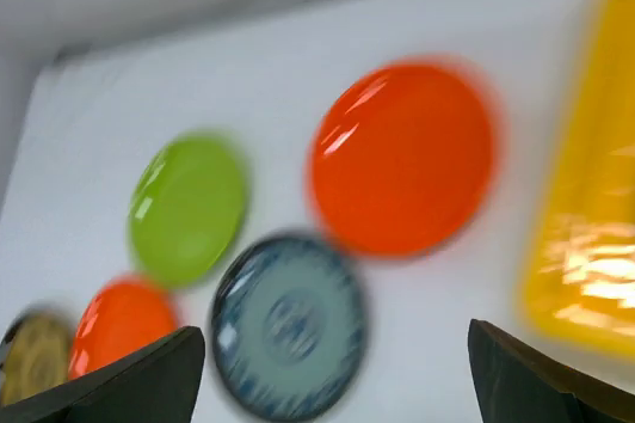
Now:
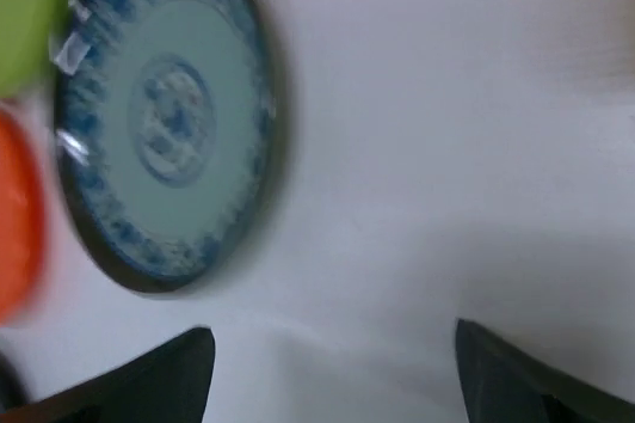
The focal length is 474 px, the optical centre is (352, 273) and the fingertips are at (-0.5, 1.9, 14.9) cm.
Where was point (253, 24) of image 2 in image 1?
[353, 293]
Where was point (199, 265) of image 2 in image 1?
[298, 413]
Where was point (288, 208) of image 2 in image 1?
[360, 389]
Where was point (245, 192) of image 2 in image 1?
[335, 377]
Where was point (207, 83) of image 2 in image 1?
[318, 313]
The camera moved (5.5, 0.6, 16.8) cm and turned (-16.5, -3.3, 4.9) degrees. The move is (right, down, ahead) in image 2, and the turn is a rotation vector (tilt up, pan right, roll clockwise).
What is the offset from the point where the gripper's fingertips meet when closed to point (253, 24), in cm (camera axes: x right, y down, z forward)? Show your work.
In image 1: (353, 293)
Lens distortion: small
Without the rotation = (353, 293) rotated by (16.5, 3.3, -4.9) degrees = (377, 153)
Shift in y = 153 − 24 = 129 px
Pixels from centre = 153 − 273 = -120 px
Depth = (focal length × move down − pixels from centre × move ahead) ÷ shift = (474 × 0.6 − (-120) × 16.8) ÷ 129 = (284.4 − (-2016)) ÷ 129 = 2300.4 ÷ 129 = 17.8 cm
Right of the camera ≈ -3.7 cm
Down from the camera ≈ -9.5 cm
Offset = (right, down, depth) − fingertips = (-3.7, -9.5, 17.8) − (-0.5, 1.9, 14.9) = (-3.2, -11.4, 2.9) cm
Between the fingers? no
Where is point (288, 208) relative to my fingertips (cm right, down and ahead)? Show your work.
In image 1: (360, 389)
Lens distortion: small
Without the rotation = (360, 389) rotated by (16.5, 3.3, -4.9) degrees = (391, 248)
Shift in x = 391 − 288 = 103 px
Pixels from centre = 391 − 352 = 39 px
Depth = (focal length × move right − pixels from centre × move ahead) ÷ shift = (474 × 5.5 − 39 × 16.8) ÷ 103 = (2607 − 655.2) ÷ 103 = 1951.8 ÷ 103 = 18.9 cm
Right of the camera = (x − centre x) × depth ÷ focal length = (288 − 352) × 18.9 ÷ 474 = -2.6 cm
Down from the camera = (y − centre y) × depth ÷ focal length = (208 − 273) × 18.9 ÷ 474 = -2.6 cm
Offset = (right, down, depth) − fingertips = (-2.6, -2.6, 18.9) − (-0.5, 1.9, 14.9) = (-2.1, -4.5, 4.0) cm
Between the fingers? no
